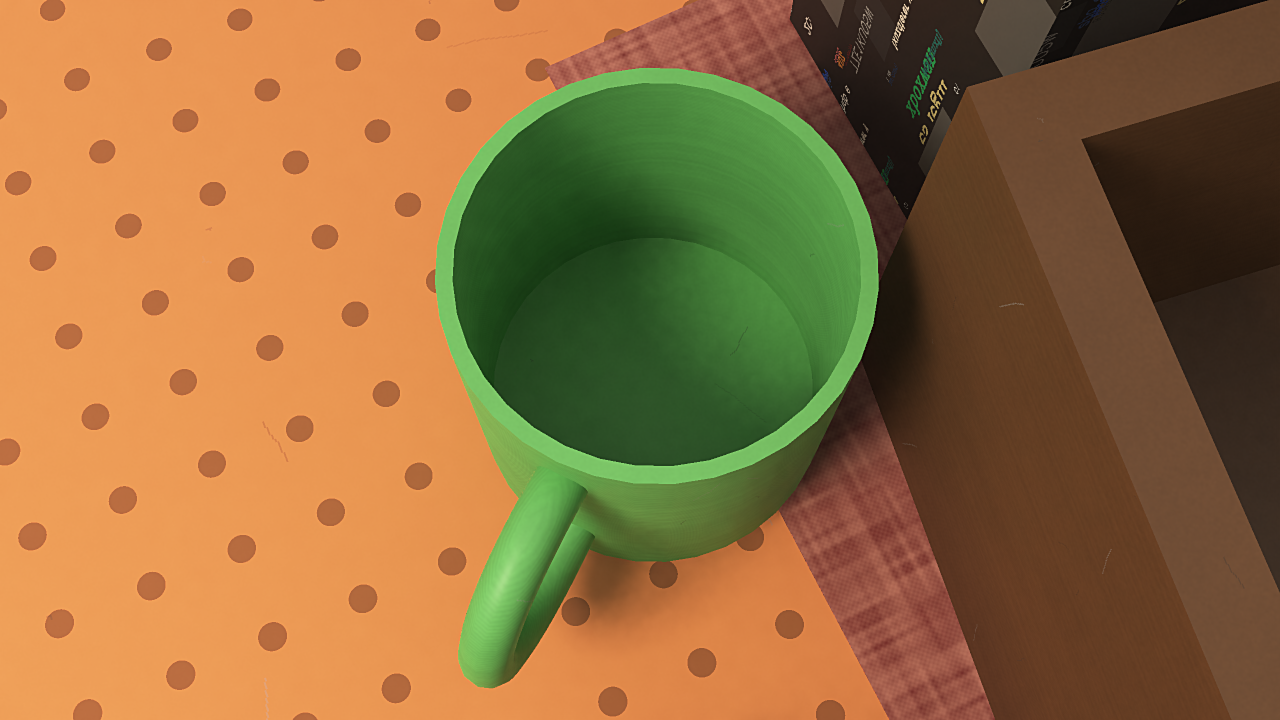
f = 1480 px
What's the range from the camera to the mug at column 645, row 328? Use centimetres.
Answer: 32.7 cm
Is point column 774, row 378 less than 40 cm from the camera? Answer yes or no.
Answer: yes
Determine the distance from point column 465, row 182 to point column 984, row 405. Use centimetres.
Answer: 9.7 cm
Is point column 94, row 103 farther from the camera than point column 465, row 182? Answer yes or no.
Answer: yes
Is point column 646, row 389 more than 70 cm from where the picture was taken? Answer yes or no.
Answer: no
Find the depth of point column 450, row 638. Use centimetres.
Answer: 31.2 cm
Estimate the true distance between the mug at column 645, row 328 and point column 748, row 88. Use centimetres.
Answer: 7.9 cm
